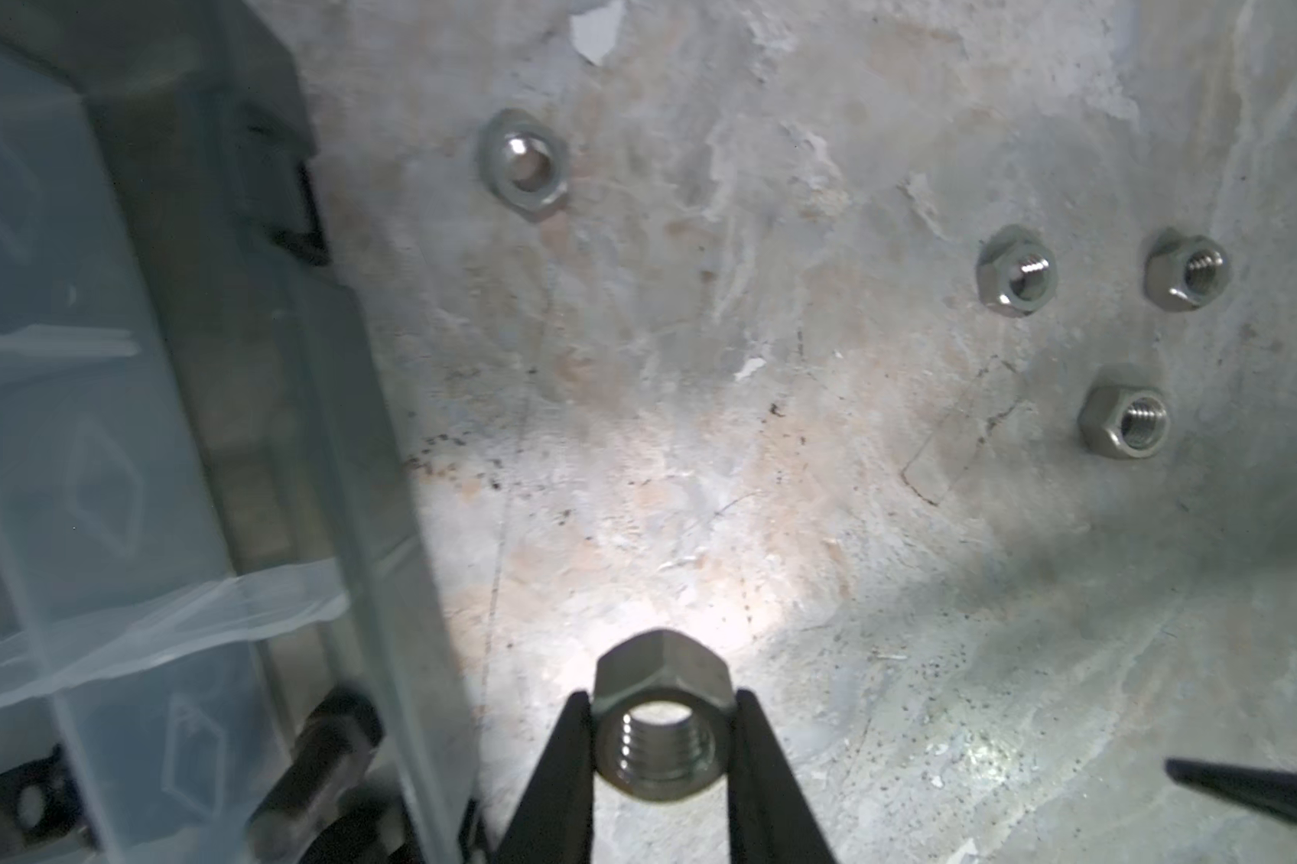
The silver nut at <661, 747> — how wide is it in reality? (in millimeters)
23 millimeters.
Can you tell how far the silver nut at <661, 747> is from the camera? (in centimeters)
9 centimeters.
